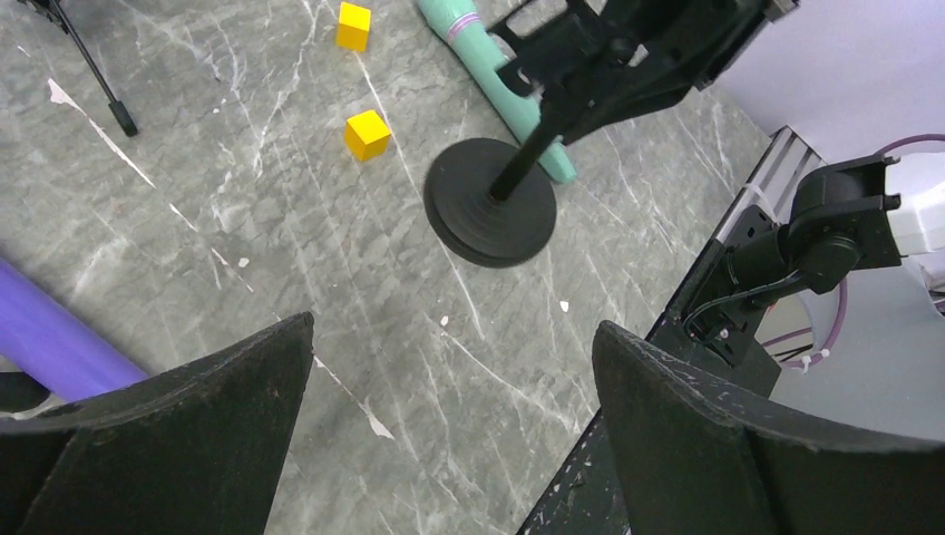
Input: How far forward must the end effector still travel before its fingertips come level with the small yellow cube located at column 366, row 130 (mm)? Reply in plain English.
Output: Depth-wise, along the approach, the small yellow cube located at column 366, row 130 lies in front of the fingers by 228 mm.
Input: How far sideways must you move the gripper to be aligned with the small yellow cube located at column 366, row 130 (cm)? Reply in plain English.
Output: The horizontal offset in the image from the tool tip to the small yellow cube located at column 366, row 130 is 7.5 cm to the left.
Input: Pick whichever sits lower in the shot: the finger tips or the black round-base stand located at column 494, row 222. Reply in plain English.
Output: The finger tips are lower in the shot.
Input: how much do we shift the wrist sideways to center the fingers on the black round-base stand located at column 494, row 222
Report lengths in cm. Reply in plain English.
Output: The lateral shift required before the jaws line up with the black round-base stand located at column 494, row 222 is 2.2 cm to the right.
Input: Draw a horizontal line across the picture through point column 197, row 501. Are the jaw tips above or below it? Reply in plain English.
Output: The jaw tips appear above point column 197, row 501 in the picture.
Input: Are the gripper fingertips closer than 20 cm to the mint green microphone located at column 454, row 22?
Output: no
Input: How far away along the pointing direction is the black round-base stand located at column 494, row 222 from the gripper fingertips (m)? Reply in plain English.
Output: Projected onto the approach axis, the distance from the fingertips to the black round-base stand located at column 494, row 222 comes to 0.193 m.
